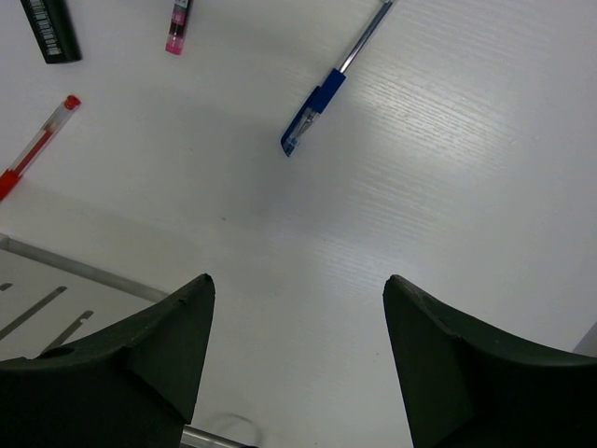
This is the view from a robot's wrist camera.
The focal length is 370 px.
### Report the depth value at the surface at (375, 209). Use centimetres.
roughly 27.7 cm

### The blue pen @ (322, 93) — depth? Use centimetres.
roughly 24.2 cm

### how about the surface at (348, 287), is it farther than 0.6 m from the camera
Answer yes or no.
no

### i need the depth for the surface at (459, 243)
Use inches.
roughly 11.1 in

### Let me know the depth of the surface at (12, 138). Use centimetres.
roughly 27.8 cm

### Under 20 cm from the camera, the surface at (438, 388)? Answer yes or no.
yes

